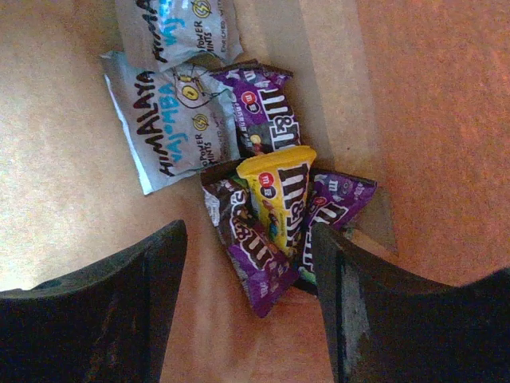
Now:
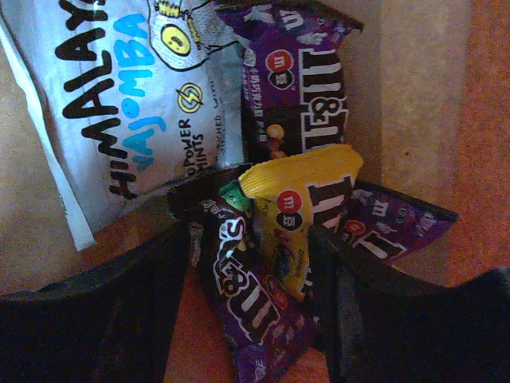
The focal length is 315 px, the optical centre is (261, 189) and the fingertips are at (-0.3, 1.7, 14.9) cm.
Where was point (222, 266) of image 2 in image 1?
[235, 222]
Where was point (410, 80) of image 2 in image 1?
[339, 100]
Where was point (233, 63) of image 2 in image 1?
[226, 101]
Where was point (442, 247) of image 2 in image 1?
[386, 210]
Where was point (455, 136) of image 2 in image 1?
[376, 134]
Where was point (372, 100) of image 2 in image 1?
[319, 116]
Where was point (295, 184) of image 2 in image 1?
[269, 169]
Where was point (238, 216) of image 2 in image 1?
[241, 189]
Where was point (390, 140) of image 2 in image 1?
[334, 140]
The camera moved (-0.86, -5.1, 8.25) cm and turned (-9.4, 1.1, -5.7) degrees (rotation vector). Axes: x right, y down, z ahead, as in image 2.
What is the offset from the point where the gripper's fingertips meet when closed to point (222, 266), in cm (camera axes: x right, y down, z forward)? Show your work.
Match in image 1: (235, 222)
Lens distortion: small
Corrected for the turn = (235, 222) rotated by (9.4, -1.1, 5.7) degrees = (228, 167)
Shift in y = 167 - 266 = -99 px
Pixels from centre = 167 - 189 = -22 px
Depth = (focal length * move down - pixels from centre * move ahead) / shift = (315 * (-5.1) - (-22) * 8.25) / (-99) = (-1606.5 - (-181.5)) / (-99) = -1425 / (-99) = 14.4 cm
Right of the camera = (x - centre x) * depth / focal length = (222 - 261) * 14.4 / 315 = -1.8 cm
Down from the camera = (y - centre y) * depth / focal length = (266 - 189) * 14.4 / 315 = 3.5 cm
From the fingertips = (right, down, depth) - fingertips = (-1.8, 3.5, 14.4) - (-0.3, 1.7, 14.9) = (-1.5, 1.8, -0.5) cm
Between the fingers? yes
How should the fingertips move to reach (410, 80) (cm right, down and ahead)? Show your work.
Match in image 1: (339, 100)
Lens distortion: small
Corrected for the turn = (339, 100) rotated by (9.4, -1.1, 5.7) degrees = (349, 50)
Shift in x = 349 - 410 = -61 px
Pixels from centre = 349 - 261 = 88 px
Depth = (focal length * move right - pixels from centre * move ahead) / shift = (315 * (-0.86) - 88 * 8.25) / (-61) = (-270.9 - 726) / (-61) = -996.9 / (-61) = 16.3 cm
Right of the camera ~ 7.9 cm
Down from the camera ~ -5.7 cm
From the fingertips = (right, down, depth) - fingertips = (7.9, -5.7, 16.3) - (-0.3, 1.7, 14.9) = (8.2, -7.4, 1.4) cm
Between the fingers? no
